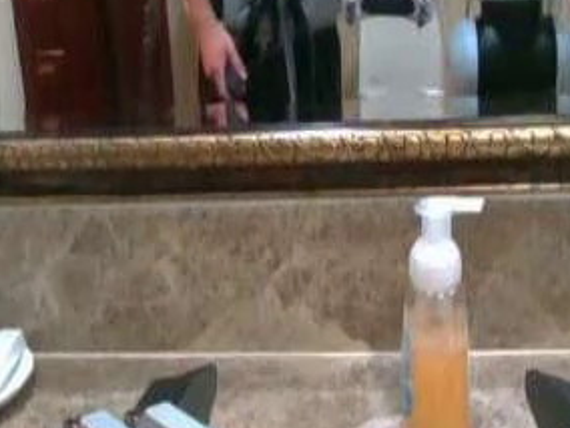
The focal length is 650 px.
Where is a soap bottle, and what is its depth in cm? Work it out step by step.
Position in the image: (436, 334)
Endpoints: (405, 325), (467, 329)
Apparent span = √((467 − 405)² + (329 − 325)²) = 62 px
Actual span ≈ 4.0 cm
Distance from the camera = focal length × actual span / apparent span = 650 × 4.0 / 62 = 41.9 cm
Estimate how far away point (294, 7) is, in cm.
121.1
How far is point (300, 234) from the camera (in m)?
0.509
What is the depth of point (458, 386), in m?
0.413
